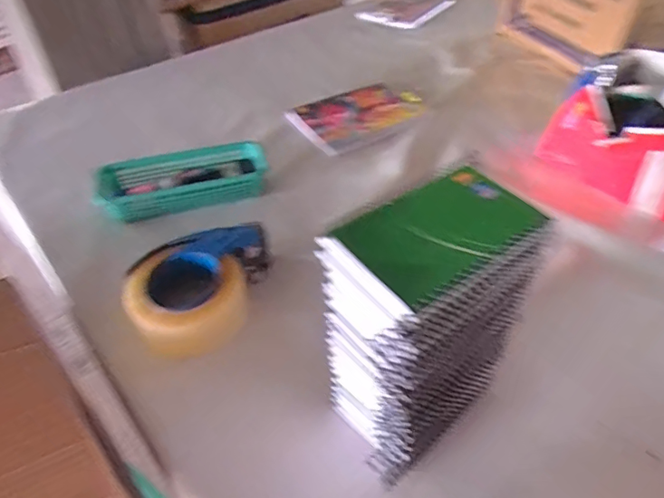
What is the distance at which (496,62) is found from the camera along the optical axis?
3.226 ft

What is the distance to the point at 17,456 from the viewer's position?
39.4cm

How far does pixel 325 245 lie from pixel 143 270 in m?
0.28

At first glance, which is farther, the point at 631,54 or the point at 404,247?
the point at 631,54

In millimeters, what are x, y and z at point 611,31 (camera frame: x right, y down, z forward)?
(458, -358, 840)

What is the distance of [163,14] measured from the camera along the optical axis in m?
1.01

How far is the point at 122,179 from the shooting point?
67.0cm

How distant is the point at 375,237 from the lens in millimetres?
356

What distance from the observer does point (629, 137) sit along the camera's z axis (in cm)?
60.5

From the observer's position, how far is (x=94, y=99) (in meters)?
0.90

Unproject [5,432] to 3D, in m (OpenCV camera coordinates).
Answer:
(-0.261, 0.147, 0.410)

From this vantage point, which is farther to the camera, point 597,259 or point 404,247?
point 597,259

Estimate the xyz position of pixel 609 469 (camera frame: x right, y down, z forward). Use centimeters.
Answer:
(23.9, 19.0, 44.1)

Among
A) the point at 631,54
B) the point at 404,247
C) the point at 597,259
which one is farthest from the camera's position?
the point at 631,54

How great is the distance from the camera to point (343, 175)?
29.24 inches

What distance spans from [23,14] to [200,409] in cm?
93.4

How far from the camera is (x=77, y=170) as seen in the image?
1.09m

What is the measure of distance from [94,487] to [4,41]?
5.897ft

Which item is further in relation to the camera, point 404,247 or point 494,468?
point 494,468

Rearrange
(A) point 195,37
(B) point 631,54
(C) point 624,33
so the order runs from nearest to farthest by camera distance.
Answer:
(B) point 631,54 < (C) point 624,33 < (A) point 195,37

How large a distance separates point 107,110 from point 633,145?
33.55 inches

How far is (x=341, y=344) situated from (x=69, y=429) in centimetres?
23.2
